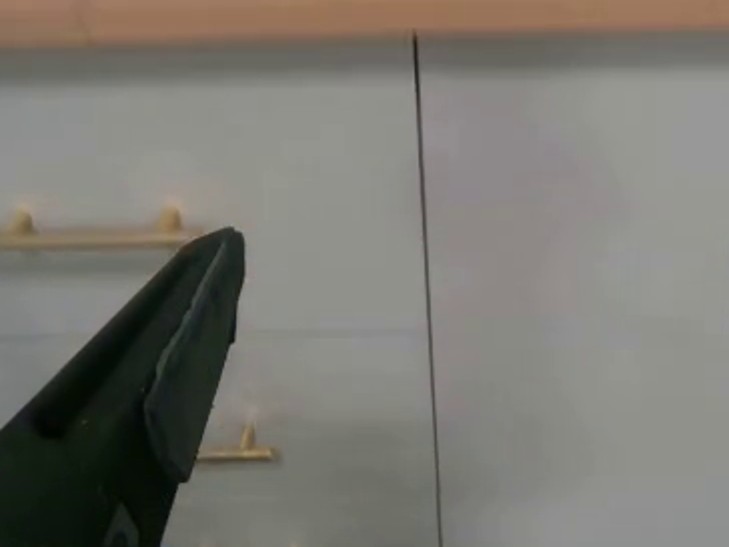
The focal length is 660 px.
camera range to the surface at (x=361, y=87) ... 0.363 meters
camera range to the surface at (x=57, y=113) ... 0.386 meters
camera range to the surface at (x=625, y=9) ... 0.314 meters
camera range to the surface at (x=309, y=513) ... 0.731 meters
